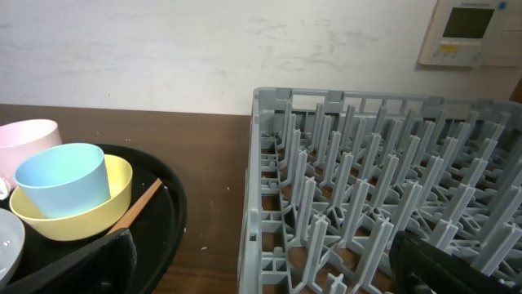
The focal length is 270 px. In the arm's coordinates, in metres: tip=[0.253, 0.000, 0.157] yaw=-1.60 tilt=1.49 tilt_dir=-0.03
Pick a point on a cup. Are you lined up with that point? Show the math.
Cup: at (60, 176)
Spot straight below the gripper: below the picture
Gap right in the picture ≈ -0.219 m
Gap up in the picture ≈ 0.171 m
Picture right, in the arm's axes = (cos(yaw), sin(yaw)) = (cos(-1.60), sin(-1.60)) = (-0.029, -1.000)
Picture up, in the arm's axes = (-sin(yaw), cos(yaw)) = (1.000, -0.029)
Move = gap right × picture right + gap up × picture up = -0.219 × (-0.029, -1.000) + 0.171 × (1.000, -0.029) = (0.177, 0.214) m
Target = tip + move = (0.253, 0.000) + (0.177, 0.214) = (0.430, 0.214) m
Distance to move = √(0.177² + 0.214²) = 0.278 m
Lined up (within 0.02 m)? 0.278 ≥ 0.02, so no
